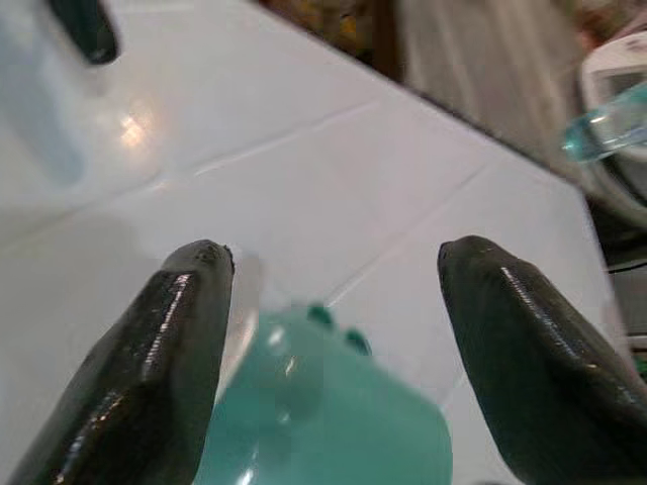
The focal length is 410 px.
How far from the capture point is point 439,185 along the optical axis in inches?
13.56

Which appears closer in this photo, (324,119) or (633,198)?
(324,119)

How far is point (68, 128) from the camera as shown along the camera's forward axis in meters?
0.20

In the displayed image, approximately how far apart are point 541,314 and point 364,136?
10.39 inches

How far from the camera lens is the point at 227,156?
0.799 ft

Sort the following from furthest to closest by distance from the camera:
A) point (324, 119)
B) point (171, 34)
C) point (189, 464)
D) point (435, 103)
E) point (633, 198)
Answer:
point (633, 198)
point (435, 103)
point (324, 119)
point (171, 34)
point (189, 464)

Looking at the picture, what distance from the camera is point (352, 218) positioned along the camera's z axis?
28.0 cm

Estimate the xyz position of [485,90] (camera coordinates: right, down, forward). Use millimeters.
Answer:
(179, -162, 448)

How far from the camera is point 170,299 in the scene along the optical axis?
0.07 metres

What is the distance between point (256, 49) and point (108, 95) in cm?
11.0

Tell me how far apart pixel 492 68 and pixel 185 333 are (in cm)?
51.1

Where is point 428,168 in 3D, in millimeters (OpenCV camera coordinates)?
(88, -58, 344)

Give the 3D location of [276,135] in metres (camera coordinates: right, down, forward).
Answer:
(-0.031, -0.067, 0.268)

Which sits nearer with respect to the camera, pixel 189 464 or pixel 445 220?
pixel 189 464

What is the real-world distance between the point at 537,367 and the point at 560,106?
0.59 meters

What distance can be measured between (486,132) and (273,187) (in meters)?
0.27

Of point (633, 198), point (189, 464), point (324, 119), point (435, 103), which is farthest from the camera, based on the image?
point (633, 198)

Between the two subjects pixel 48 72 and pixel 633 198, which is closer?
pixel 48 72

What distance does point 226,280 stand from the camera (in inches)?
3.81

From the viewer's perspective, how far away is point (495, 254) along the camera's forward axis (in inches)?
3.21

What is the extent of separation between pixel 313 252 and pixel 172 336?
7.52 inches

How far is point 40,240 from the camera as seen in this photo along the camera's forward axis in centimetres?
18.0

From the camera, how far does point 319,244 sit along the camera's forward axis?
25.9 centimetres
